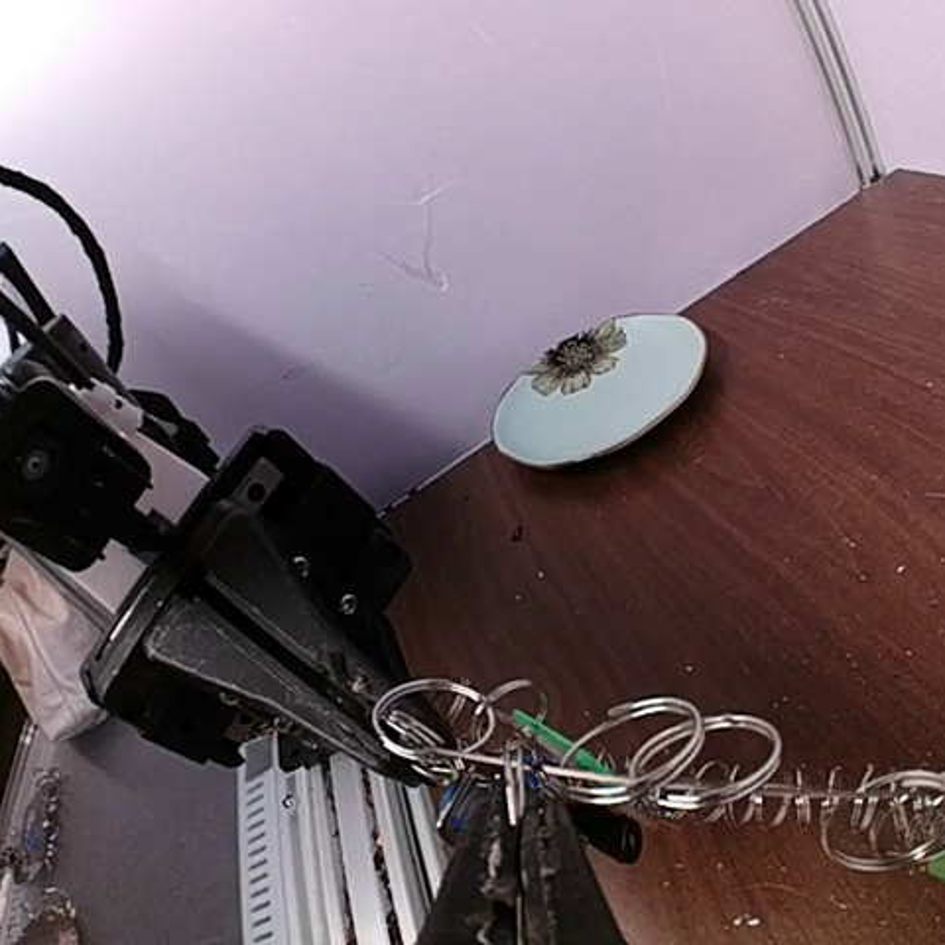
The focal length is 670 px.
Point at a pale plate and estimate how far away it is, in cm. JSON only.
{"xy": [546, 432], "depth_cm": 56.6}
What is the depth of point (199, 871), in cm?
38.1
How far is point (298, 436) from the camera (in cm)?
64.8
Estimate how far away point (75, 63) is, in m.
0.426
